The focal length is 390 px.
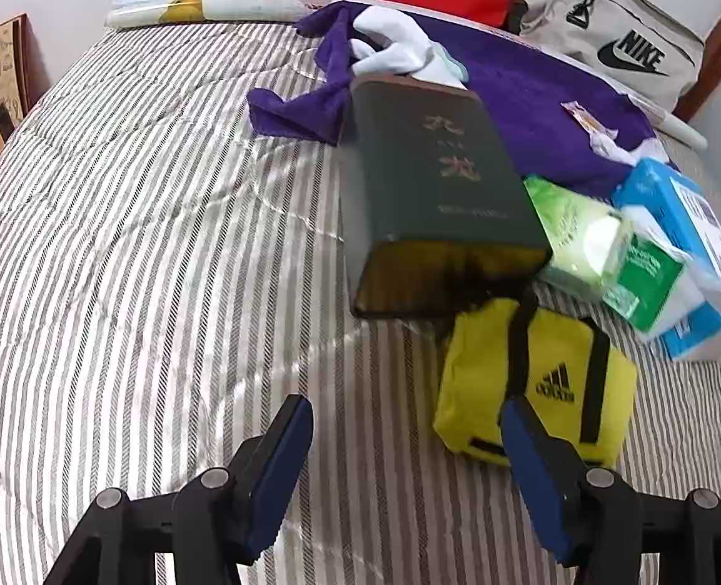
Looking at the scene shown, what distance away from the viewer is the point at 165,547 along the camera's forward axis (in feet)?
0.211

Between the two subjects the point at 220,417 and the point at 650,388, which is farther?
the point at 650,388

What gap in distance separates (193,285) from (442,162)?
0.129 metres

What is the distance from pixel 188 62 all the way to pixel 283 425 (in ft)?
1.083

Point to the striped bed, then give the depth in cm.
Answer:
(132,277), 17.2 cm

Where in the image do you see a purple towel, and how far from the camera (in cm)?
(525, 109), 31.2 cm

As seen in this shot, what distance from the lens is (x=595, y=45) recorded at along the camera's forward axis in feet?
1.197

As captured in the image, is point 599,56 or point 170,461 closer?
point 170,461

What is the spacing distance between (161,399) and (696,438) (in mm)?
329

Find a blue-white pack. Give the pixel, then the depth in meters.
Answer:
(694, 221), 0.198 meters

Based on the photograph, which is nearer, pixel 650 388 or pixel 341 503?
pixel 341 503

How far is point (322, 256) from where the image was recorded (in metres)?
0.197

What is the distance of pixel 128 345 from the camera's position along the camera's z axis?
155 mm

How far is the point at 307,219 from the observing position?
0.682 ft

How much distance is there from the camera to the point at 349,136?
189 millimetres

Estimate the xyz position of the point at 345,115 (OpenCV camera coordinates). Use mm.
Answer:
(-11, -99, 200)

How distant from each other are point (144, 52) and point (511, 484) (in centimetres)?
45.1

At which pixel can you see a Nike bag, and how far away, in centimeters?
[619,40], 34.8 centimeters

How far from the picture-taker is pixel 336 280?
0.191m

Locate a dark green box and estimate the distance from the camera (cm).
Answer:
[438,184], 14.6 cm

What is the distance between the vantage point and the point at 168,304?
16.9cm

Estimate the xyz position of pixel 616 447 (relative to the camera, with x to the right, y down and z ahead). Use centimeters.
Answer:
(11.9, 7.4, 14.1)
